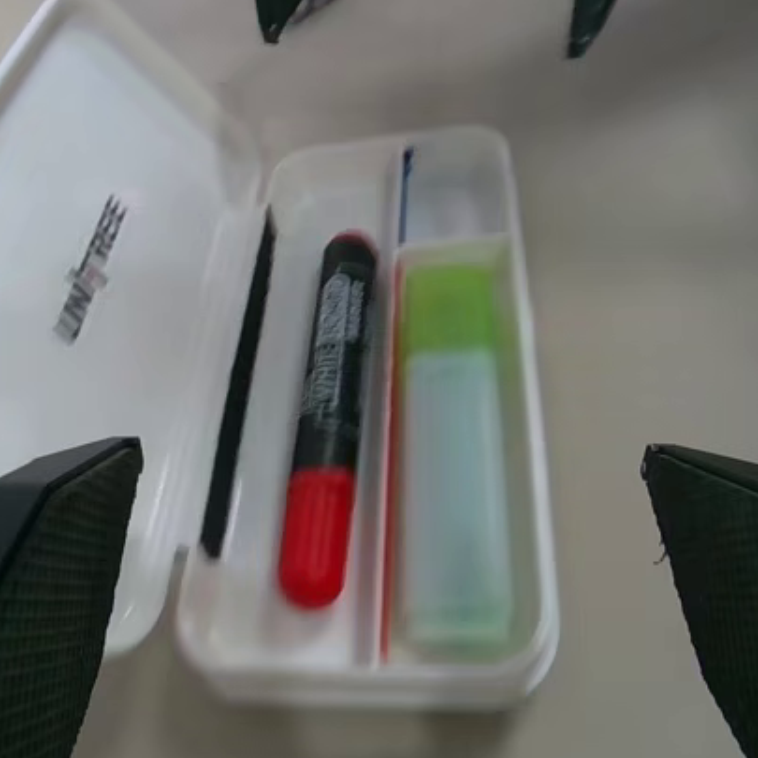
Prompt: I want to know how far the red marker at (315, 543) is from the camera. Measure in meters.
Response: 0.186 m.

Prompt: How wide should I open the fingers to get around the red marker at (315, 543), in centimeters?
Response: 1.7 cm.

